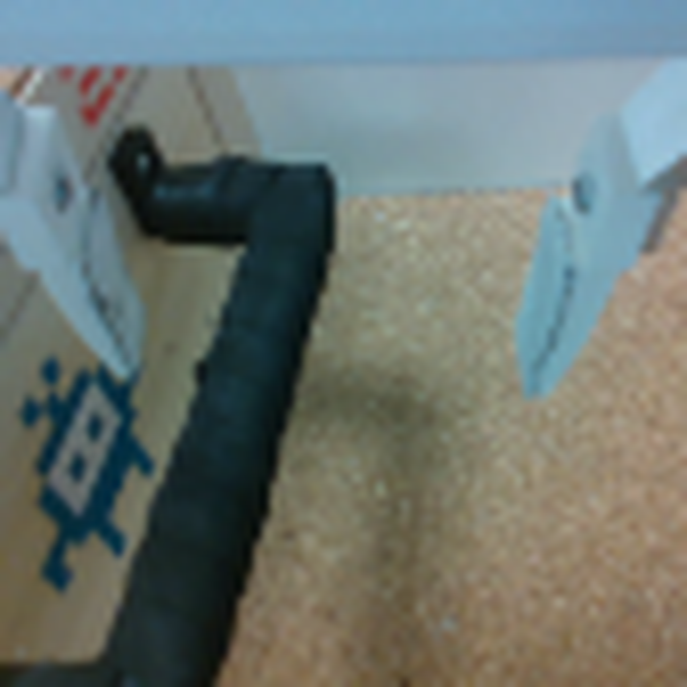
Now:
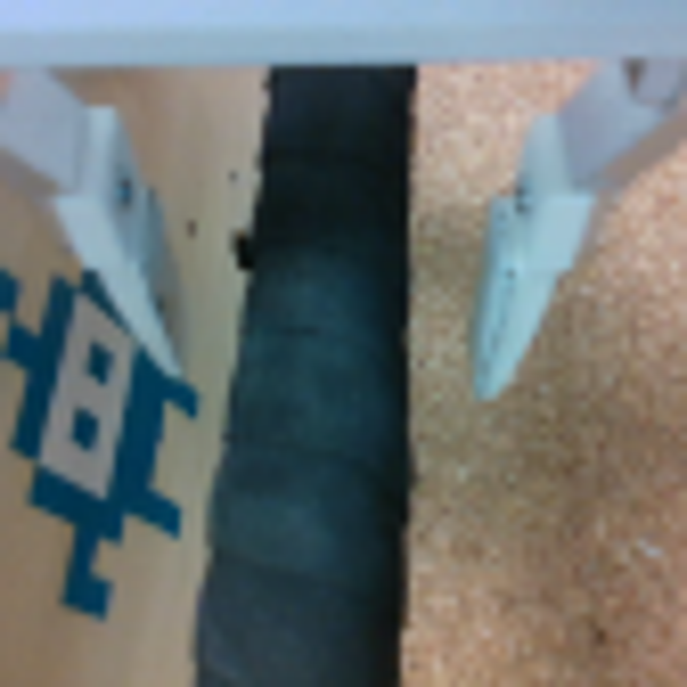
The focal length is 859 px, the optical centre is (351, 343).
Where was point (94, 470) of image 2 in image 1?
[77, 496]
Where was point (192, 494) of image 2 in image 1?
[135, 531]
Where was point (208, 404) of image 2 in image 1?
[156, 469]
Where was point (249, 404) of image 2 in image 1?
[183, 456]
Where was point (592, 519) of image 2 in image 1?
[417, 601]
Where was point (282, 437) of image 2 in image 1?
[197, 474]
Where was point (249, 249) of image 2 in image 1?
[201, 371]
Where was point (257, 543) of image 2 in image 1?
[172, 526]
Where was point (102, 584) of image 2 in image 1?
[67, 571]
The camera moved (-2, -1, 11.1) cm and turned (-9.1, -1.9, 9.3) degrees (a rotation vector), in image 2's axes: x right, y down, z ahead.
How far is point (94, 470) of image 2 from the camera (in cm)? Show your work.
Same point in image 1: (77, 496)
Lens distortion: small
Without the rotation = (77, 496) rotated by (9.1, 1.9, -9.3) degrees = (129, 396)
Parallax in y = 396 - 470 = -74 px
Pixels from centre = 396 - 343 = 53 px
Depth = (focal length × move down - pixels from centre × move ahead) / parallax = (859 × (-1) - 53 × 11.1) / (-74) = (-859 - 588.3) / (-74) = -1447.3 / (-74) = 19.6 cm
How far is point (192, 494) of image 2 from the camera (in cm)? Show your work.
Same point in image 1: (135, 531)
Lens distortion: small
Without the rotation = (135, 531) rotated by (9.1, 1.9, -9.3) degrees = (191, 420)
Parallax in y = 420 - 494 = -74 px
Pixels from centre = 420 - 343 = 77 px
Depth = (focal length × move down - pixels from centre × move ahead) / parallax = (859 × (-1) - 77 × 11.1) / (-74) = (-859 - 854.7) / (-74) = -1713.7 / (-74) = 23.2 cm
